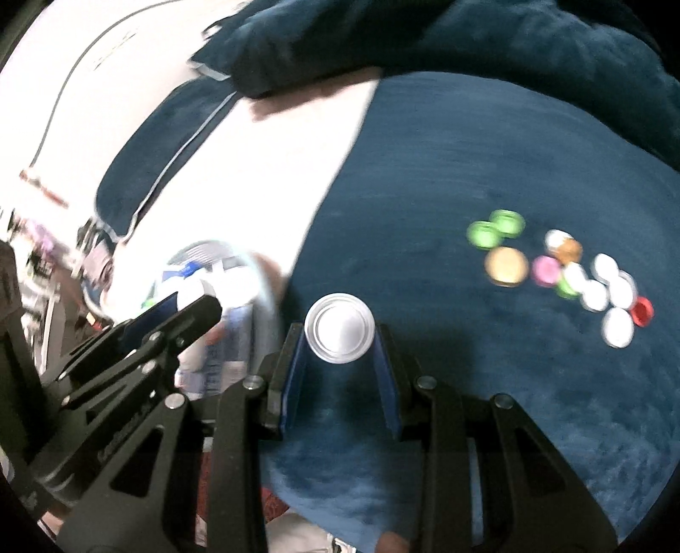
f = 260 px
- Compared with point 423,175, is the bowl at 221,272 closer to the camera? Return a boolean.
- true
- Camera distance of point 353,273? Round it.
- That's 28 centimeters.
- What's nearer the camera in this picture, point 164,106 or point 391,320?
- Point 391,320 is closer to the camera.
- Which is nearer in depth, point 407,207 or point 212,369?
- Point 212,369 is in front.
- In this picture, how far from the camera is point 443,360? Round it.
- 21 centimeters from the camera.
